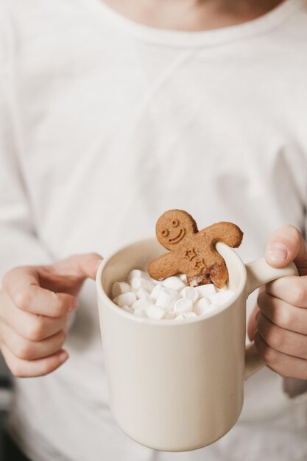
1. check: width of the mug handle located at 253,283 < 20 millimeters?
no
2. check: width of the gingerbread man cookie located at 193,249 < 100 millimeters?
yes
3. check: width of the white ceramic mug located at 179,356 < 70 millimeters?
no
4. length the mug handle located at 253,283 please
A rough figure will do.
7 centimeters
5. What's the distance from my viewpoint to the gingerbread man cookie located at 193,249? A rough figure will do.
48 centimeters
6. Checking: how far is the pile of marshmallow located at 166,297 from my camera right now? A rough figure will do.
46 centimeters
